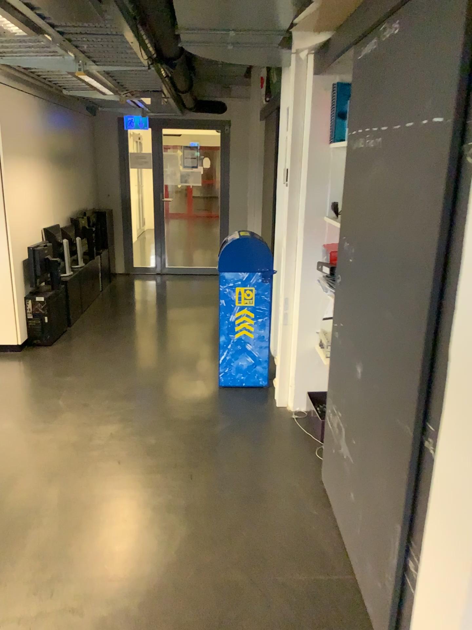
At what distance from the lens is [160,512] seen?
238 cm

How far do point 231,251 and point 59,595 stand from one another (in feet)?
7.30

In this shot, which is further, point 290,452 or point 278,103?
point 278,103

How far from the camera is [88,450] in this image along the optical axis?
286 cm

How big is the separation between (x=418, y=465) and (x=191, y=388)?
2.39 metres

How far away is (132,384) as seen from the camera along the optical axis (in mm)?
3740

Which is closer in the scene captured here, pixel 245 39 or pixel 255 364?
pixel 245 39

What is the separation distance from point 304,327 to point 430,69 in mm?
2054

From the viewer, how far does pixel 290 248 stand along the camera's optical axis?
3258 mm

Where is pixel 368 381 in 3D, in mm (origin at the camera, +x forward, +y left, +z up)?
(1854, -475, -260)

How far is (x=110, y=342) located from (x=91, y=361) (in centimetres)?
45

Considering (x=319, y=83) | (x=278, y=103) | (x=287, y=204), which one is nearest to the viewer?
(x=319, y=83)

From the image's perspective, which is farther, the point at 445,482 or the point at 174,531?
the point at 174,531

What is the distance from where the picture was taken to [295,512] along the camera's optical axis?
7.89 feet

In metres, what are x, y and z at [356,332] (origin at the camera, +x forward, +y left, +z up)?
(2.05, -0.48, -0.09)

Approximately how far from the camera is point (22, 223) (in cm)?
430

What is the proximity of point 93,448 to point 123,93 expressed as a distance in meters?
3.04

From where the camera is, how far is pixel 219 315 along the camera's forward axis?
12.1ft

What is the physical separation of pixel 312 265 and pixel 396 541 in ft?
6.09

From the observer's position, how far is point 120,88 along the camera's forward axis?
420 centimetres

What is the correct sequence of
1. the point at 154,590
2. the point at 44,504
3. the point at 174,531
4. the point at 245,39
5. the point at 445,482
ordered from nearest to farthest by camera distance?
the point at 445,482
the point at 154,590
the point at 174,531
the point at 44,504
the point at 245,39

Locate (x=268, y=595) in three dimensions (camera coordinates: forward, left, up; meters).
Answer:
(1.93, -0.12, -1.06)

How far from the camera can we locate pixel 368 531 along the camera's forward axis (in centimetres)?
183
